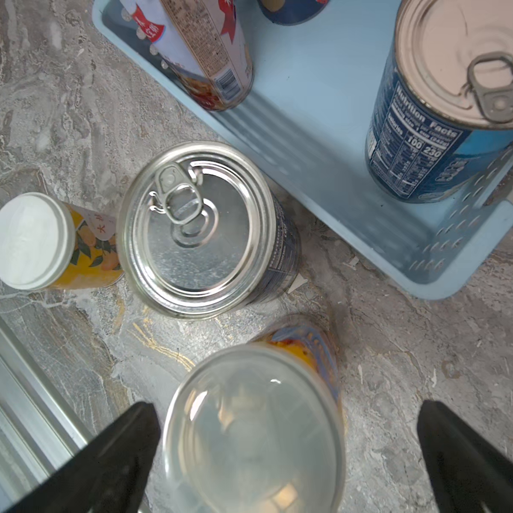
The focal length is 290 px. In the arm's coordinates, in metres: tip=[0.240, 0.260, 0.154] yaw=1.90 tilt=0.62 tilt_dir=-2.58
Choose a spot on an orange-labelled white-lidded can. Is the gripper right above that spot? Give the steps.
Orange-labelled white-lidded can: pixel (30, 240)
Spot straight below the gripper: (295, 413)
Error right in the picture ~ -0.202 m
Error up in the picture ~ 0.072 m
Picture right, in the arm's axes = (cos(yaw), sin(yaw)) = (cos(1.90), sin(1.90)) = (-0.323, 0.946)
Picture up, in the arm's axes = (-sin(yaw), cos(yaw)) = (-0.946, -0.323)
Move = error right * picture right + error up * picture up = -0.202 * (-0.323, 0.946) + 0.072 * (-0.946, -0.323) = (-0.003, -0.214) m
New position = tip + move = (0.240, 0.260) + (-0.003, -0.214) = (0.237, 0.046) m
Length of the move = sqrt((-0.003)**2 + (-0.214)**2) = 0.214 m
Lined up (within 0.02 m)? 0.214 >= 0.02, so no
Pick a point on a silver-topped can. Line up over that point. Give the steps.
Silver-topped can: pixel (198, 228)
Spot straight below the gripper: (295, 413)
Error right in the picture ~ -0.057 m
Error up in the picture ~ 0.069 m
Picture right, in the arm's axes = (cos(yaw), sin(yaw)) = (cos(1.90), sin(1.90)) = (-0.323, 0.946)
Picture up, in the arm's axes = (-sin(yaw), cos(yaw)) = (-0.946, -0.323)
Move = error right * picture right + error up * picture up = -0.057 * (-0.323, 0.946) + 0.069 * (-0.946, -0.323) = (-0.047, -0.076) m
New position = tip + move = (0.240, 0.260) + (-0.047, -0.076) = (0.193, 0.184) m
Length of the move = sqrt((-0.047)**2 + (-0.076)**2) = 0.089 m
Lined up already (within 0.02 m)? 0.089 >= 0.02, so no
